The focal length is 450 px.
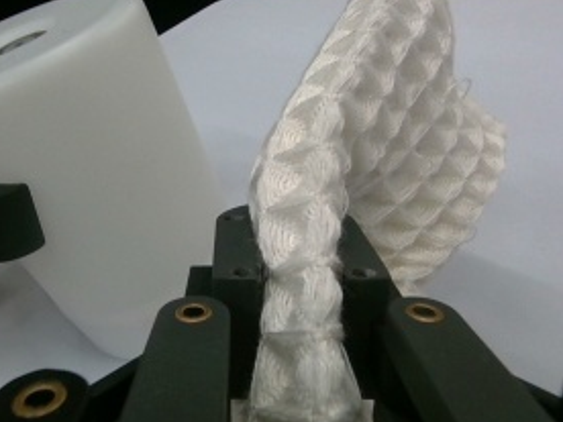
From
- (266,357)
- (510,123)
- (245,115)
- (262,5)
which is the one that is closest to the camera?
(266,357)

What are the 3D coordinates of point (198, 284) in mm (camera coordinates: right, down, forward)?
(-16, 14, 86)

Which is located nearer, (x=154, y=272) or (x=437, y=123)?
(x=437, y=123)

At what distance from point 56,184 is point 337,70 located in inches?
3.58

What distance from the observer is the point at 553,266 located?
172 millimetres

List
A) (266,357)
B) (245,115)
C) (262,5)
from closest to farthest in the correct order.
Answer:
(266,357), (245,115), (262,5)

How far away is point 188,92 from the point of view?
14.78 inches

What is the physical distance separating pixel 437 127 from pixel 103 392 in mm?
109

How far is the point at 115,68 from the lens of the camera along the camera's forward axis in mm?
129

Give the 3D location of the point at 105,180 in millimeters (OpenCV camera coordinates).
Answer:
(-57, -10, 138)

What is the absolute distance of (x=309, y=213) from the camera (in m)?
0.083

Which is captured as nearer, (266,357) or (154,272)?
(266,357)

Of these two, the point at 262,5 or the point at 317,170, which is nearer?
the point at 317,170

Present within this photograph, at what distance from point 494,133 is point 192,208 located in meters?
0.107

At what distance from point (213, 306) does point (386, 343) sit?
29mm

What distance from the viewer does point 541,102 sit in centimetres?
24.6

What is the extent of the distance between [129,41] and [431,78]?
87 millimetres

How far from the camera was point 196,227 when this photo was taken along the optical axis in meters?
0.170

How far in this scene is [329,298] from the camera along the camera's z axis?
0.075m

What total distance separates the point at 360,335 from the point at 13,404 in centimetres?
5.6

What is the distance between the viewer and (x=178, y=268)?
16.9cm

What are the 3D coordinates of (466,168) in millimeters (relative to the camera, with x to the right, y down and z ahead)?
(56, -13, 141)

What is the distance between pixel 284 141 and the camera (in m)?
0.090
